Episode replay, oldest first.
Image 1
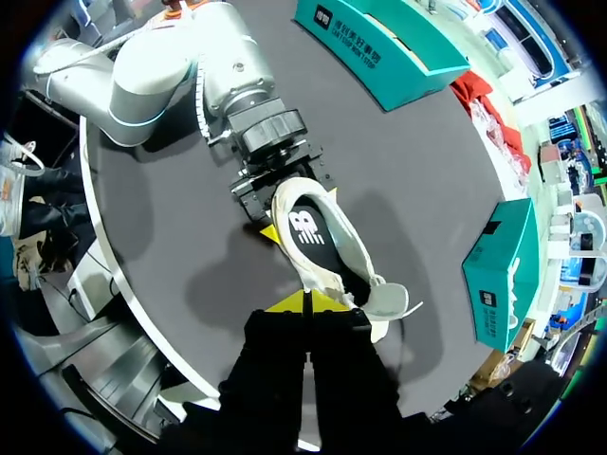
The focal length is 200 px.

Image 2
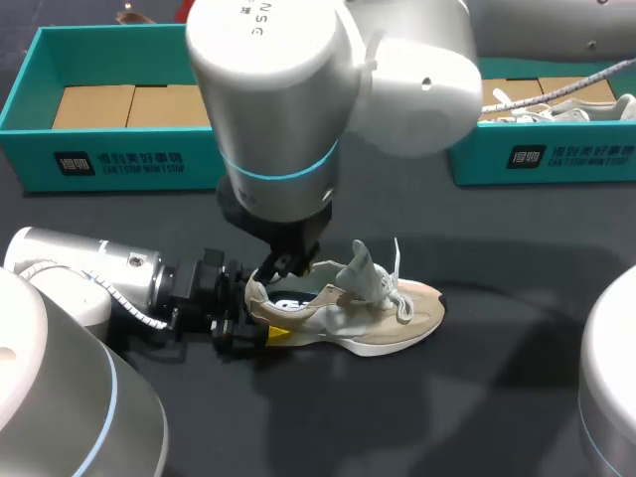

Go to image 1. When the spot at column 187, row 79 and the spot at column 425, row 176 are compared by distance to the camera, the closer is the spot at column 187, row 79.
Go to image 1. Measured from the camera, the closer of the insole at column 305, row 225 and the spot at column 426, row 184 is the insole at column 305, row 225.
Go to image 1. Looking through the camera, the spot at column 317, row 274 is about 247 millimetres away.
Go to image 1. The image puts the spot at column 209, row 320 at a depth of 280 millimetres.
